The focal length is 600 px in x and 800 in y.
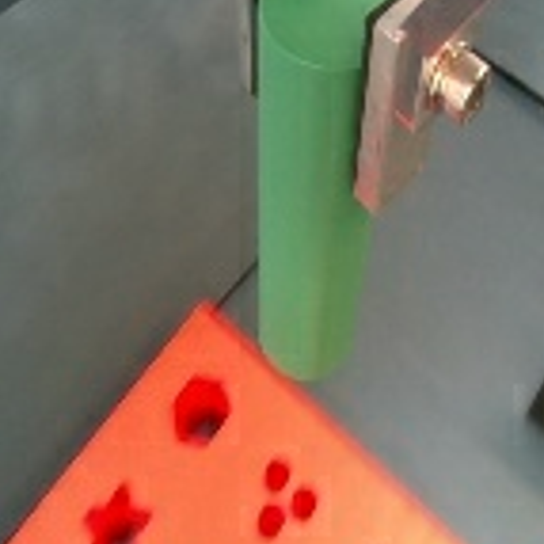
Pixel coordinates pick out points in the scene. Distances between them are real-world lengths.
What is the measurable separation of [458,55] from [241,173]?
36.1 centimetres

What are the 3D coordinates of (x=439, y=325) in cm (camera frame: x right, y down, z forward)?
(12.8, 3.0, 45.3)

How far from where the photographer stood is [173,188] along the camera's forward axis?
1.424ft

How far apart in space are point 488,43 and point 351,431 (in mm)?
333

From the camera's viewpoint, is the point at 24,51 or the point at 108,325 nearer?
the point at 24,51

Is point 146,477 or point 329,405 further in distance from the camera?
point 329,405

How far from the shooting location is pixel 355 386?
43.4 cm

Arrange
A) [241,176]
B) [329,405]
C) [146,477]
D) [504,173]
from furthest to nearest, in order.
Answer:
1. [504,173]
2. [241,176]
3. [329,405]
4. [146,477]

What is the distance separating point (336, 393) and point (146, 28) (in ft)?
0.78

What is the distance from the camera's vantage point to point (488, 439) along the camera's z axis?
1.354ft

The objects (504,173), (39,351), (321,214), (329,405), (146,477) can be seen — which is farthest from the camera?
(504,173)

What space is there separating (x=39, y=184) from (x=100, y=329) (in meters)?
0.08

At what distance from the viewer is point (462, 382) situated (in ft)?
1.42

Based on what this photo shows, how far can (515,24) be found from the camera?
1.822 feet

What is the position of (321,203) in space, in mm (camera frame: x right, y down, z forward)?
(12, -13, 147)

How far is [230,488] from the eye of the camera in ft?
1.16

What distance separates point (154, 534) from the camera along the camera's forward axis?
342mm

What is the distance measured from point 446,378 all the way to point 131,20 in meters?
0.30

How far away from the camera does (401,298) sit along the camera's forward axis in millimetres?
464

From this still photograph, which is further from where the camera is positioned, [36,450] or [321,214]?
[36,450]

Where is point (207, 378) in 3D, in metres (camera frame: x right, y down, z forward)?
(-0.041, 0.051, 0.384)

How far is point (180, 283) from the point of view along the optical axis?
0.44 meters

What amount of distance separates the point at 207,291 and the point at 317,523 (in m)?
0.17
